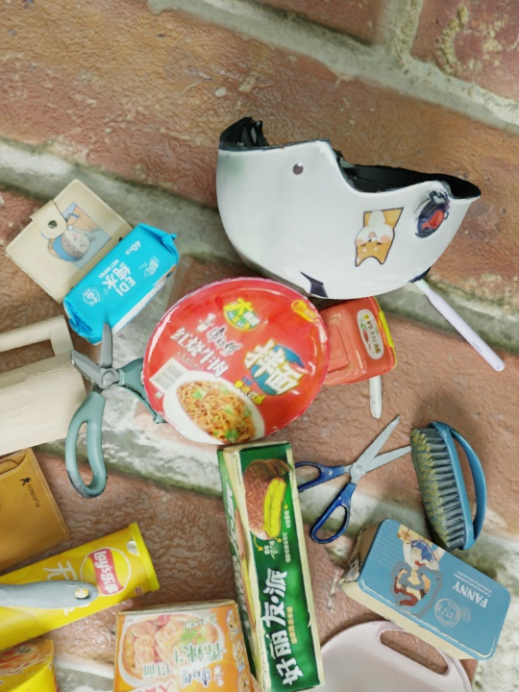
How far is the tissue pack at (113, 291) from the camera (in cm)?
91.0
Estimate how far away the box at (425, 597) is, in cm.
94.3
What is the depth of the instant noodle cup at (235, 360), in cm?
90.7
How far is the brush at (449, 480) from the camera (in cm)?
97.1
